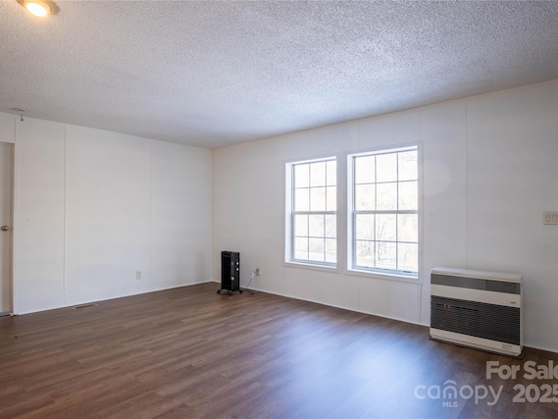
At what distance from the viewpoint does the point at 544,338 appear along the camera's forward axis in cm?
326

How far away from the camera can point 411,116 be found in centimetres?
414

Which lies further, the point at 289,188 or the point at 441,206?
the point at 289,188

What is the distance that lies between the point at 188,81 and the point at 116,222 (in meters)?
3.02

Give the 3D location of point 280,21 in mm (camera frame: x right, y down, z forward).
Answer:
(12, -1270, 2255)

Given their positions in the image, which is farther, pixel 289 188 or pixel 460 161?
pixel 289 188

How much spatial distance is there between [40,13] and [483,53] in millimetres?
3237

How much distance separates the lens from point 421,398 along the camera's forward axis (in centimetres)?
239

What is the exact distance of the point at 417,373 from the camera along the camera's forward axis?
9.10ft

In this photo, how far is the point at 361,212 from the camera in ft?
15.2

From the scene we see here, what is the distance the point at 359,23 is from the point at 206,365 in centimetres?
294

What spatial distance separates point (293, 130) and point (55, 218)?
3.69 meters

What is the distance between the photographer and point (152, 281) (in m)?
5.71

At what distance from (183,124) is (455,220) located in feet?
12.3

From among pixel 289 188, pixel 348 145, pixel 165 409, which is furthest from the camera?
pixel 289 188

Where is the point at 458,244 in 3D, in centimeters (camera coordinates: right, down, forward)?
(201, 40, 377)

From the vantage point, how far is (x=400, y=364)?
294 centimetres

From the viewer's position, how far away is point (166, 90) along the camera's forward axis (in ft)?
11.4

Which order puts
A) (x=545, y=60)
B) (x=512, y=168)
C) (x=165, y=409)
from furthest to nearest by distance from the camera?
(x=512, y=168), (x=545, y=60), (x=165, y=409)

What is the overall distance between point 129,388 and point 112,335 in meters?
1.31

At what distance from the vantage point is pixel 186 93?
11.7 ft

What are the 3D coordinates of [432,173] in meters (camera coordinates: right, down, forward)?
(1.81, -0.43, 3.96)

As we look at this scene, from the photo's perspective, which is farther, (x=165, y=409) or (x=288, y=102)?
(x=288, y=102)
